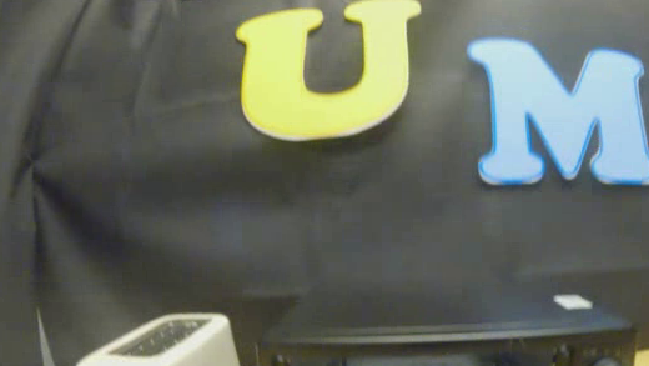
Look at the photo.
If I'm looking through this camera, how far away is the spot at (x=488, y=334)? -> Roughly 27.8 centimetres.
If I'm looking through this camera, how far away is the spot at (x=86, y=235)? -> Roughly 73.6 centimetres.
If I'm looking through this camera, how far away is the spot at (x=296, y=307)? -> Roughly 43.1 centimetres.
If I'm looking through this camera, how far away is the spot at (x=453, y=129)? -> Roughly 64.5 centimetres.
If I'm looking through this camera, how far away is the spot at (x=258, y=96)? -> Roughly 71.1 centimetres.
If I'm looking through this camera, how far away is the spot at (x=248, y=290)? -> Roughly 67.0 centimetres.
